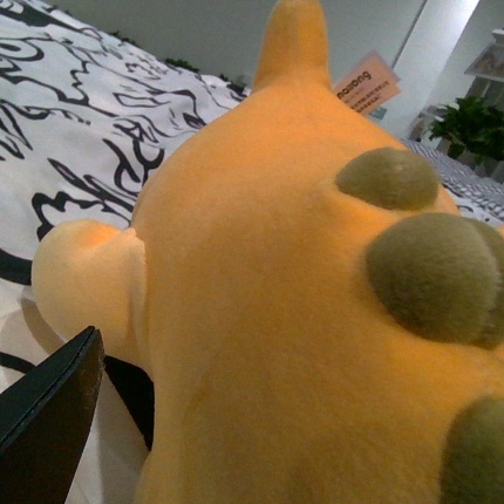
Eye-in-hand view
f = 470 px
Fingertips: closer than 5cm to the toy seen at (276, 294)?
yes
